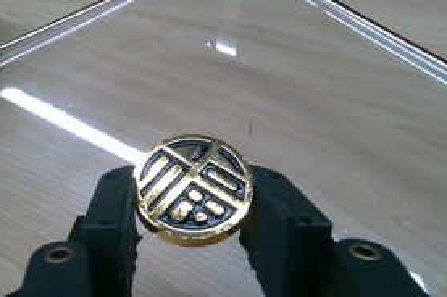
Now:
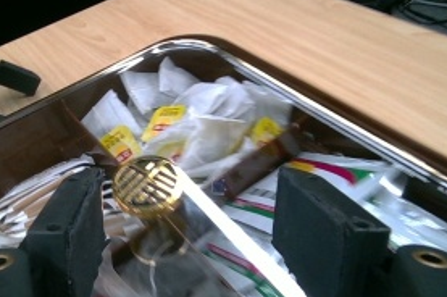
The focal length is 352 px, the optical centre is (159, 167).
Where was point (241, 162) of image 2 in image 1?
out of view
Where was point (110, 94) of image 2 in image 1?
out of view
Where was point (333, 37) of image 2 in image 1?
out of view
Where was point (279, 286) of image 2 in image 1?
out of view
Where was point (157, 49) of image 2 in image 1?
out of view
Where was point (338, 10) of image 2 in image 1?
out of view
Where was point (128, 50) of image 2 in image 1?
out of view
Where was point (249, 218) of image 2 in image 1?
out of view
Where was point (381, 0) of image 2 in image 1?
out of view
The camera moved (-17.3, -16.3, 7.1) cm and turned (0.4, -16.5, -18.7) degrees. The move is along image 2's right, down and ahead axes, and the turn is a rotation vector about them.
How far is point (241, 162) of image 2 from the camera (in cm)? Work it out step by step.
Same point in image 1: out of view, so can't triangulate
Depth by eye: about 20.4 cm
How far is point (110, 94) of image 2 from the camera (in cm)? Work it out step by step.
Same point in image 1: out of view, so can't triangulate
Depth by eye: about 26.2 cm
